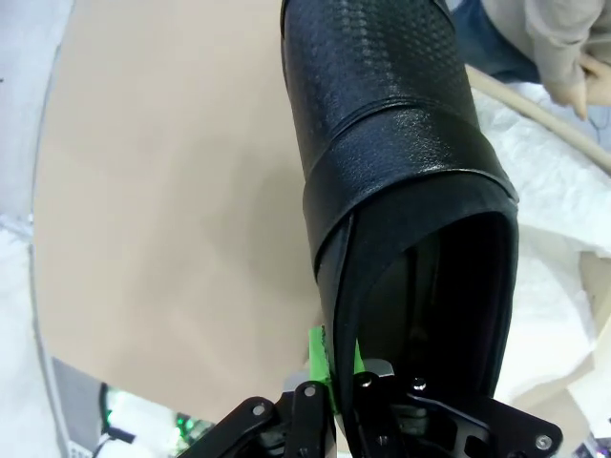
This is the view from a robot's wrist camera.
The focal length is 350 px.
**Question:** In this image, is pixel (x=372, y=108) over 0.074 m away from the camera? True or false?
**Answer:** True

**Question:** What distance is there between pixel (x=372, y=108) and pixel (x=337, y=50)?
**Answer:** 0.027 m

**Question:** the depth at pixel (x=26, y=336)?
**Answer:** 1.426 m

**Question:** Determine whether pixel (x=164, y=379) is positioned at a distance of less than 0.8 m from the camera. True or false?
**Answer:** True

